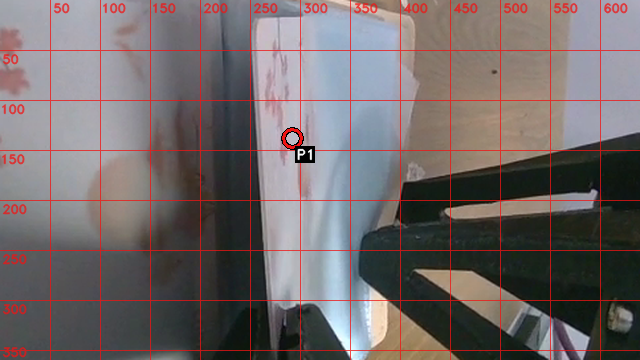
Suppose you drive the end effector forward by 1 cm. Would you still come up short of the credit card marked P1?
yes
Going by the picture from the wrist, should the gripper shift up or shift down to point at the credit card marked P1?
up
